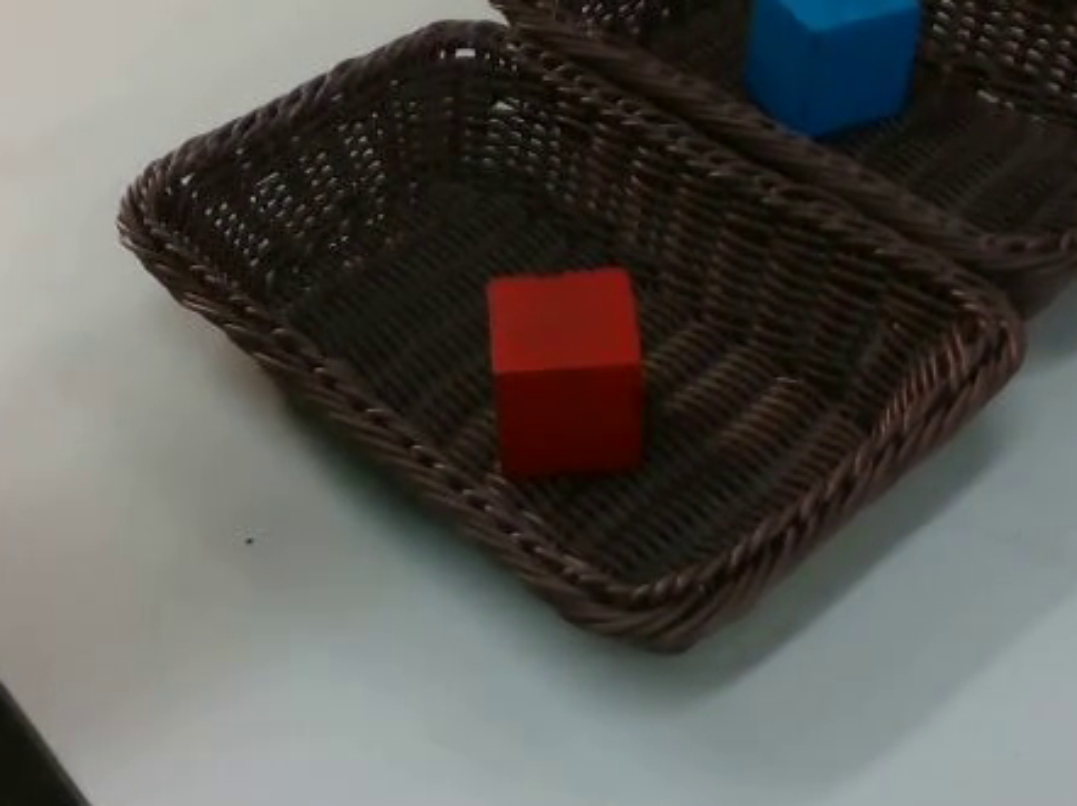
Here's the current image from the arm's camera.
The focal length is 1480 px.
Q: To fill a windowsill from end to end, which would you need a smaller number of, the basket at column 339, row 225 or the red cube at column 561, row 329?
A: the basket
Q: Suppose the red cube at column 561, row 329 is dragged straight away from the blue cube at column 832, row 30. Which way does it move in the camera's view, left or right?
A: left
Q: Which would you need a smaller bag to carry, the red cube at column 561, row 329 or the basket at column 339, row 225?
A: the red cube
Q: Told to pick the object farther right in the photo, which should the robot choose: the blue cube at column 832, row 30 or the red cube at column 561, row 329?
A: the blue cube
